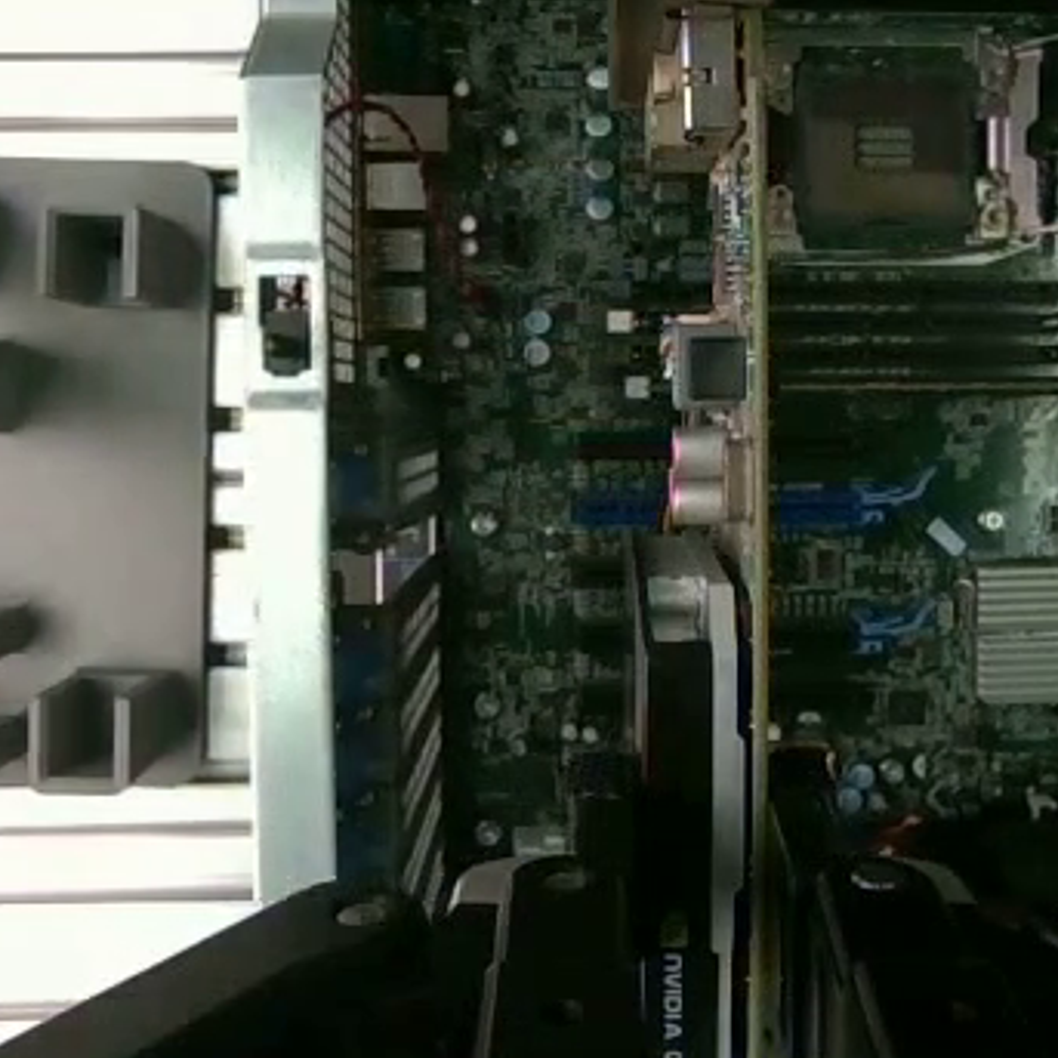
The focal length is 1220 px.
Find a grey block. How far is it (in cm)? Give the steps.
Position in the image: (109, 723)
Opposite edges: (32, 731), (195, 731)
Size in pixels = 195 - 32 = 163 px
Real size ≈ 5.3 cm
Distance = focal length · real size / size in pixels = 1220 · 5.3 / 163 = 39.7 cm
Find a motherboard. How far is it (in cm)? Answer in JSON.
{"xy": [1041, 569], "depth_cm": 39.2}
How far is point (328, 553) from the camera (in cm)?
24.2
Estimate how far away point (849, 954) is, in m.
0.095
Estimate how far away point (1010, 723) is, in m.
0.398
